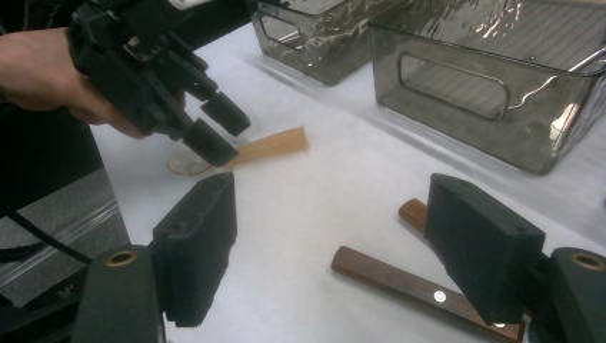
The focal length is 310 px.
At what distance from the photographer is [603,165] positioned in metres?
0.201

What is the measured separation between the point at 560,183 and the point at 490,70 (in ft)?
0.288

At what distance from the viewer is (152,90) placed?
214 millimetres

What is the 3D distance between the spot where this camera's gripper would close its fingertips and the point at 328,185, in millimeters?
130

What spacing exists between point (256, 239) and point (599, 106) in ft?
0.779

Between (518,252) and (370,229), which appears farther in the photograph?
(370,229)

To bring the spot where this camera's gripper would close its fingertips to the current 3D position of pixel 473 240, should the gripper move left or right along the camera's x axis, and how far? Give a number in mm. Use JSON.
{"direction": "right", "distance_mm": 34}

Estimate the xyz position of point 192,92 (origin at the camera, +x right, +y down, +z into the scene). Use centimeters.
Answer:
(-9.6, -6.9, 27.0)

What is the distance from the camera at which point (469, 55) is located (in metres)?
0.188

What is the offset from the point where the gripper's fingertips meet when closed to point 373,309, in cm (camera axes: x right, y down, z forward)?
(3.1, 7.0, 6.0)

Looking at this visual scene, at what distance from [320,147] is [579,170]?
0.181m

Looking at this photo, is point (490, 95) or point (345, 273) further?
point (490, 95)

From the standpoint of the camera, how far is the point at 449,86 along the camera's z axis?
0.905ft

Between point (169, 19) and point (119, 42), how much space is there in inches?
1.51

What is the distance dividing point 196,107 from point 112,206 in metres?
1.115

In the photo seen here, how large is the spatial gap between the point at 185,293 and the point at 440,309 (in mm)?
138

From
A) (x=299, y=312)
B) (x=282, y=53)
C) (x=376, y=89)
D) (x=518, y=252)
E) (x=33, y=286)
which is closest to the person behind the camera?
(x=518, y=252)

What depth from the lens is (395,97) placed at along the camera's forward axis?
269 mm

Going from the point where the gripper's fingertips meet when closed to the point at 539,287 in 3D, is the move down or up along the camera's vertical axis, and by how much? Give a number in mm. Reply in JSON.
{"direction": "down", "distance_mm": 18}

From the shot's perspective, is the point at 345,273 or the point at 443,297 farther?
the point at 345,273

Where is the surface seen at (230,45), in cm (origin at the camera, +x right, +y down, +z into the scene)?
(-10.9, -19.3, 47.1)

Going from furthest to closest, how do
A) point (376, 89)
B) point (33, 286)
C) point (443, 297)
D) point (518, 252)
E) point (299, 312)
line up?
point (33, 286) > point (376, 89) > point (299, 312) > point (443, 297) > point (518, 252)

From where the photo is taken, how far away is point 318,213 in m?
0.225

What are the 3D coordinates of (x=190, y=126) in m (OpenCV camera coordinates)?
(-0.082, -0.033, 0.228)

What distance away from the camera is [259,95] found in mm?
356

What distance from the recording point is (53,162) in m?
1.243

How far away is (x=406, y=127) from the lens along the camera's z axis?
26.6 cm
